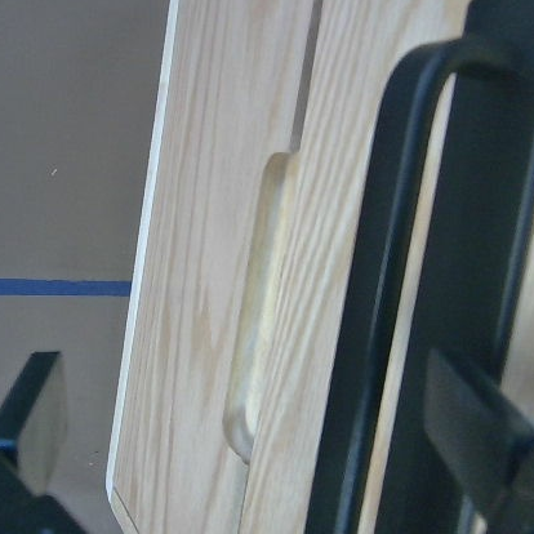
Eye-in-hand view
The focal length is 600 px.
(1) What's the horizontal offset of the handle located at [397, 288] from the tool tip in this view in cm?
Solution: right: 3.3
